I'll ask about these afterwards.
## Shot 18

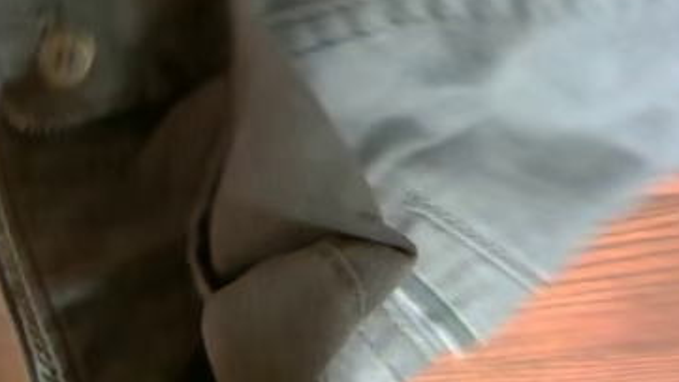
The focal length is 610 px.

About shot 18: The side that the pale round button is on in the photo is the left.
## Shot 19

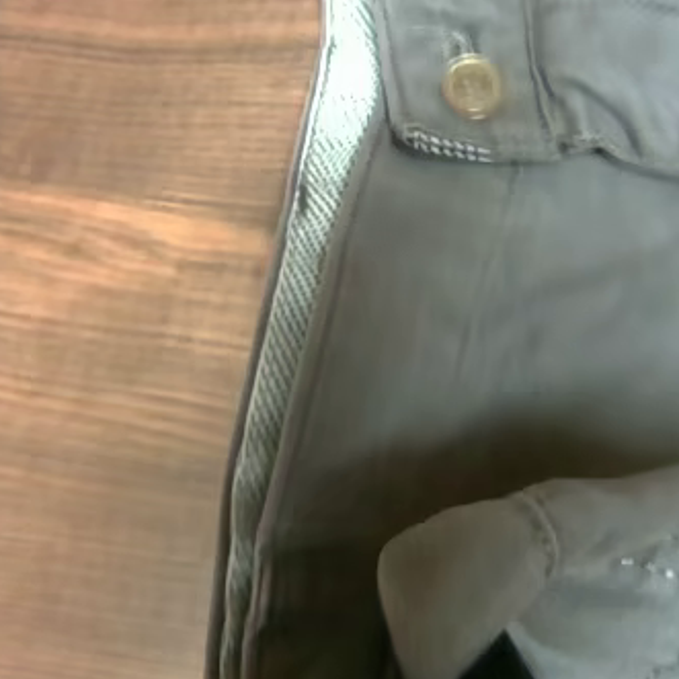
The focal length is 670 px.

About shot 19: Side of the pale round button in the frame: right.
